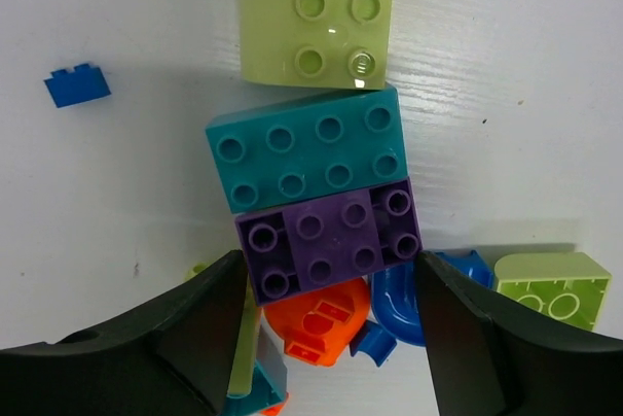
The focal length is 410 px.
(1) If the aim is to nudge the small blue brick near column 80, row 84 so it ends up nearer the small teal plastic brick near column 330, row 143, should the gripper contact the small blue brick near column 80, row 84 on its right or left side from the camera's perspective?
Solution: left
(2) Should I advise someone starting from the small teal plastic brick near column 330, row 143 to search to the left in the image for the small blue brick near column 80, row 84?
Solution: yes
